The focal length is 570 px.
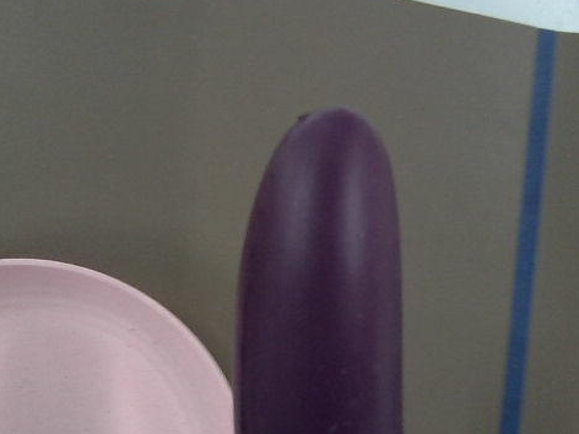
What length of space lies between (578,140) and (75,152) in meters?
0.256

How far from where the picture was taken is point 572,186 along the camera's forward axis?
0.295m

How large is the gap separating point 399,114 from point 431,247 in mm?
70

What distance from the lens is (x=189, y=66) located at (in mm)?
291

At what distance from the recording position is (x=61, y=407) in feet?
0.859

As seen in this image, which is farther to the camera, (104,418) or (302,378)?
(104,418)

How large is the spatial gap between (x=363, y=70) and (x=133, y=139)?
0.400 feet

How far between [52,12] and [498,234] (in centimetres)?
25.2

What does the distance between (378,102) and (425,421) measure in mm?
161

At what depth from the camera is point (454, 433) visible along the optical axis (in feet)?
0.903

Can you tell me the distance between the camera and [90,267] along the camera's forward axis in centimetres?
27.5

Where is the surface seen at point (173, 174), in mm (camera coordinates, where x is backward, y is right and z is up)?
(-284, -58, 21)

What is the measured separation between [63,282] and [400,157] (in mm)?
173

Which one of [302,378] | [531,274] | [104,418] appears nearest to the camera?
[302,378]

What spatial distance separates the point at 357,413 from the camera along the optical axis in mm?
137

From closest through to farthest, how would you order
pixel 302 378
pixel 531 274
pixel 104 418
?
1. pixel 302 378
2. pixel 104 418
3. pixel 531 274

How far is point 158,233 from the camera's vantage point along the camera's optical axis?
279 millimetres

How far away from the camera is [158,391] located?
0.864ft

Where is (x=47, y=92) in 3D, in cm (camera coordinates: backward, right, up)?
(-28.6, -12.0, 6.2)

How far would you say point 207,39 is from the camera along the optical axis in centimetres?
29.4

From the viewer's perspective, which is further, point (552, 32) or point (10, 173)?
point (552, 32)

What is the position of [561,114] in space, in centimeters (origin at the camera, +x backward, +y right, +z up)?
(-30.0, 14.1, 5.3)
